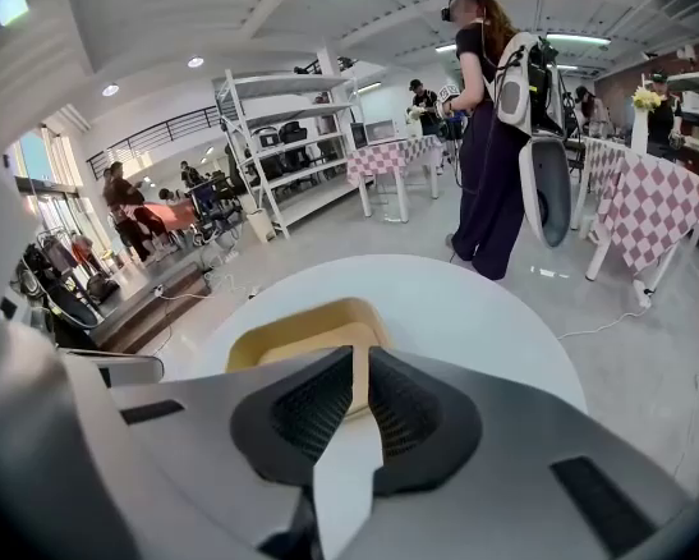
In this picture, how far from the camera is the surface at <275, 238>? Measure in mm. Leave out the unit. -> 2328
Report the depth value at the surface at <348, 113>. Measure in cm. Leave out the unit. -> 258.1
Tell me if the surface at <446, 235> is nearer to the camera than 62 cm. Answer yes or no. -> No
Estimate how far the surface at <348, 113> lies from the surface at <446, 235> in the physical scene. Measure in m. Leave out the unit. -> 2.840
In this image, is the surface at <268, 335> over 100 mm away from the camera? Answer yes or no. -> Yes
